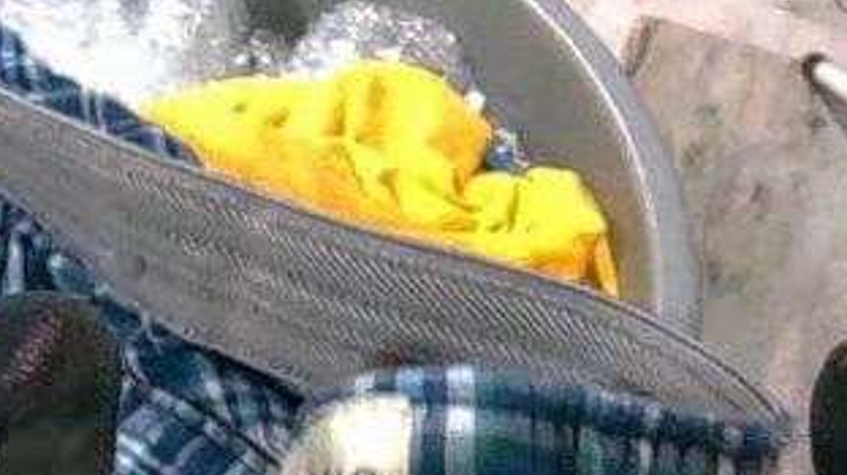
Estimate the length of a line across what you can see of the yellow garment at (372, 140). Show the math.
True span ≈ 12.4 cm
Edge pixels: (195, 90), (595, 204)
Span in pixels = √((595 - 195)² + (204 - 90)²) = 416 px
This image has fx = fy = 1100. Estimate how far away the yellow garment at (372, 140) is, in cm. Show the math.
Depth = focal length × true span / span in pixels = 1100 × 12.4 / 416 = 32.8 cm
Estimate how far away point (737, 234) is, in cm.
106.6
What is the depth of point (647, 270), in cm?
31.5
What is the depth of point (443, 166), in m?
0.330
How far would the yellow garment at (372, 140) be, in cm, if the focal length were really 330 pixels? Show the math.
Depth = focal length × true span / span in pixels = 330 × 12.4 / 416 = 9.8 cm
